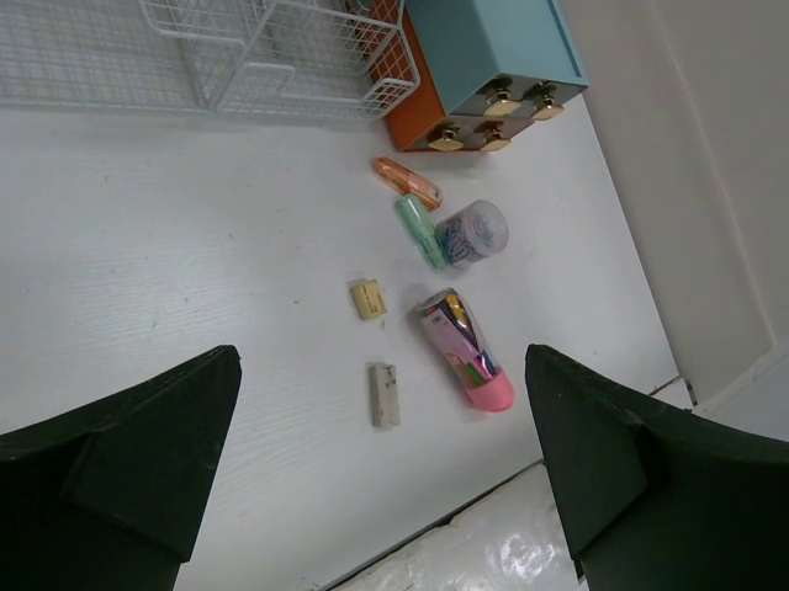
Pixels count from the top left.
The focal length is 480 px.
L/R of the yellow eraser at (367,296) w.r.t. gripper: left
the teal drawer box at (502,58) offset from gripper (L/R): 9.8 centimeters to the right
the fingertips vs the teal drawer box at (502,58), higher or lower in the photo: lower
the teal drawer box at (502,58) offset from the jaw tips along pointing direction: 34.4 centimeters
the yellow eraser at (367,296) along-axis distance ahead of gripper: 19.7 centimeters
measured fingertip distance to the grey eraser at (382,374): 27.8 centimeters
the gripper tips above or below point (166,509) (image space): above
